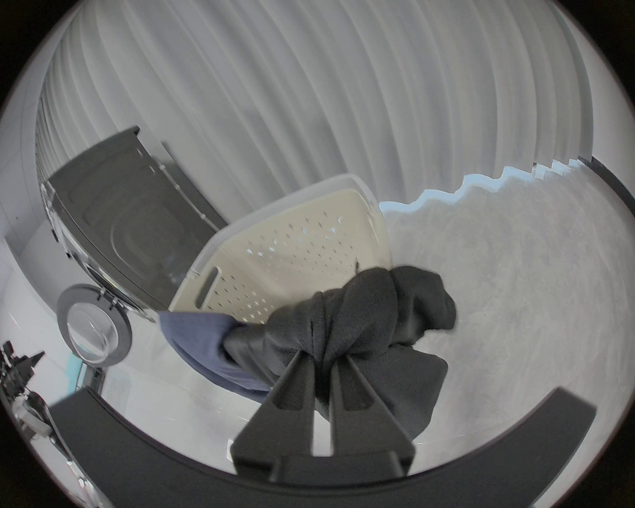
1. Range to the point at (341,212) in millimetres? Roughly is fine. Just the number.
322
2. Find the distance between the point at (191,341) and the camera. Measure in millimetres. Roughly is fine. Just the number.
183
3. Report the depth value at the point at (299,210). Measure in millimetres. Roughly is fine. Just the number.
333
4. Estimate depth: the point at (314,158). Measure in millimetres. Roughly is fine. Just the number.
604
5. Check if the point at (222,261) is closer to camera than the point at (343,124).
Yes.
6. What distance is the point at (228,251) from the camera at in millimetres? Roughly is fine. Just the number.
408
